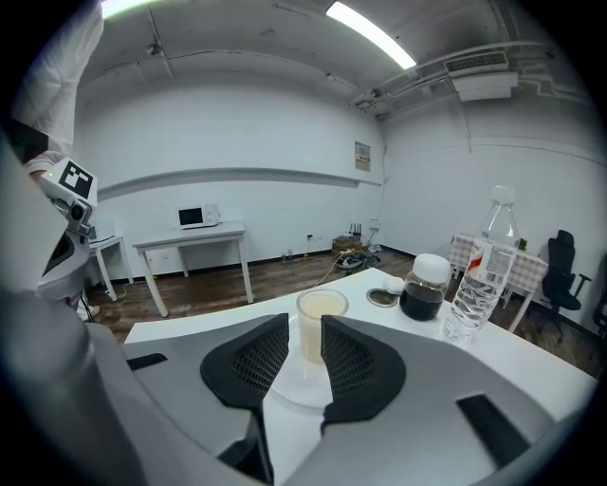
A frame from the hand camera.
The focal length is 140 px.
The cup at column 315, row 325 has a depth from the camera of 0.4 ft.
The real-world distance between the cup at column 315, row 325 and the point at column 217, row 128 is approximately 7.7 ft.
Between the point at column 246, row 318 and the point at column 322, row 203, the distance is 7.9 ft.
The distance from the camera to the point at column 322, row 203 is 8.0 ft.
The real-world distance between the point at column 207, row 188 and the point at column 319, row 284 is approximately 6.4 ft.
